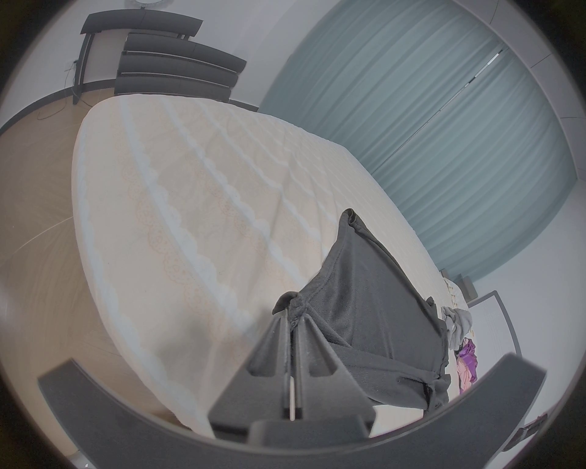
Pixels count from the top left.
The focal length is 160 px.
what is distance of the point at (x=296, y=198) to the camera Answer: 0.258 metres.
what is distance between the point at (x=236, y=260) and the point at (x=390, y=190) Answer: It's about 1.647 metres.
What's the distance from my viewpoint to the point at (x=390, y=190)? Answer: It's about 1.364 metres away.
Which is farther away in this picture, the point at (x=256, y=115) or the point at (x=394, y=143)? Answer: The point at (x=394, y=143) is the farther one.
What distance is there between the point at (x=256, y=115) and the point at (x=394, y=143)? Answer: Approximately 1.403 metres.
